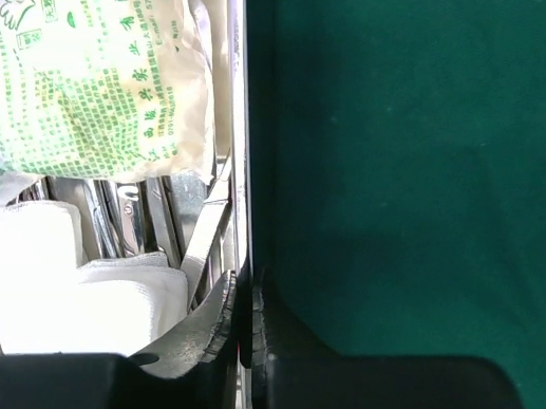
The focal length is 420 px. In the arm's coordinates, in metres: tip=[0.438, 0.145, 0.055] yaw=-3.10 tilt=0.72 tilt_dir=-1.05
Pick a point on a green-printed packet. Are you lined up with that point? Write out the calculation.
Green-printed packet: at (81, 74)
Where the gripper would land, going straight down: (268, 261)
Gap right in the picture: about -0.046 m
Gap up in the picture: about 0.070 m
Picture right, in the arm's axes = (cos(yaw), sin(yaw)) = (cos(-3.10), sin(-3.10)) = (-0.999, -0.042)
Picture up, in the arm's axes = (-sin(yaw), cos(yaw)) = (0.042, -0.999)
Move = gap right * picture right + gap up * picture up = -0.046 * (-0.999, -0.042) + 0.070 * (0.042, -0.999) = (0.049, -0.068) m
Goal = tip + move = (0.438, 0.145) + (0.049, -0.068) = (0.487, 0.077) m
Distance to move = sqrt(0.049^2 + (-0.068)^2) = 0.084 m
Lined up (within 0.02 m)? 0.084 >= 0.02, so no
